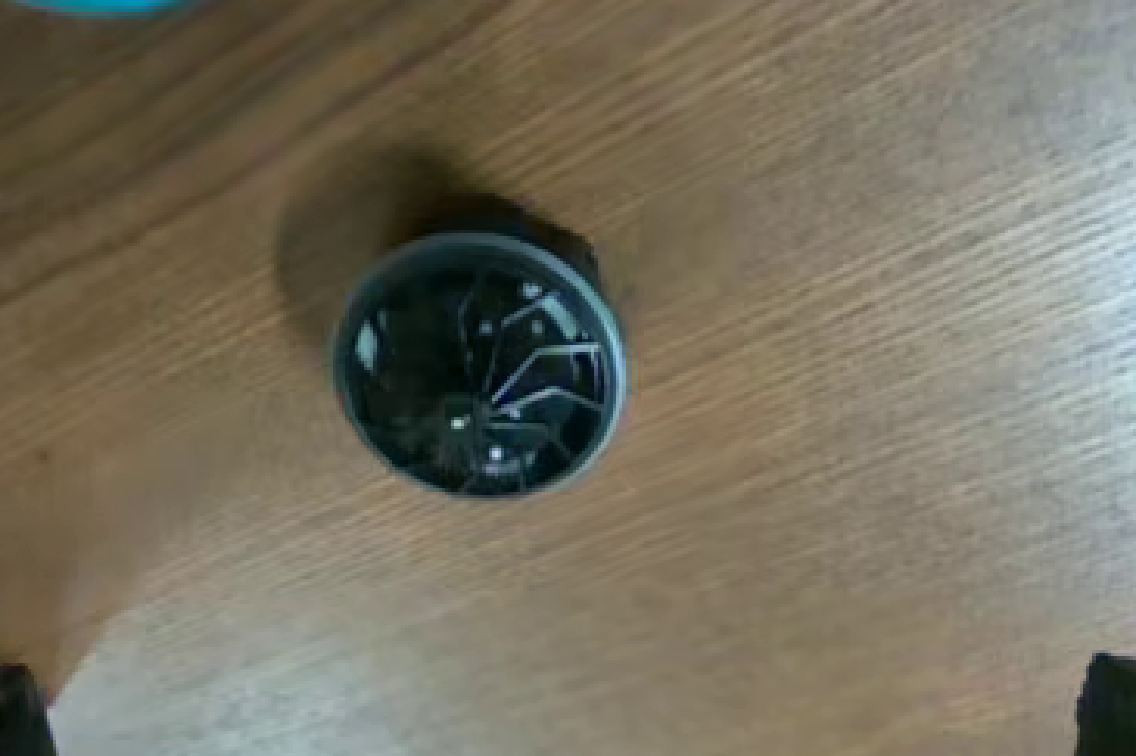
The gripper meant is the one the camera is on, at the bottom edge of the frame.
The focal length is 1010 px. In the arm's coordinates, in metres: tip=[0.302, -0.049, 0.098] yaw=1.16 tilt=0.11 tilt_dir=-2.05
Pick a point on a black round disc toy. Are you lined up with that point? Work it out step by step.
Black round disc toy: pixel (477, 356)
Going straight down, the gripper lands at: (594, 350)
Offset right in the image ≈ -0.020 m
Offset up in the image ≈ -0.001 m
Image right, in the arm's axes = (cos(yaw), sin(yaw)) = (cos(1.16), sin(1.16)) = (0.399, 0.917)
Image up, in the arm's axes = (-sin(yaw), cos(yaw)) = (-0.917, 0.399)
Move = offset right · image right + offset up · image up = -0.020 · (0.399, 0.917) + (-0.001) · (-0.917, 0.399) = (-0.007, -0.019) m
Target = tip + move = (0.302, -0.049) + (-0.007, -0.019) = (0.295, -0.068) m
Length of the move = √((-0.007)² + (-0.019)²) = 0.02025 m
Lined up (within 0.02 m)? 0.02025 ≥ 0.02, so no
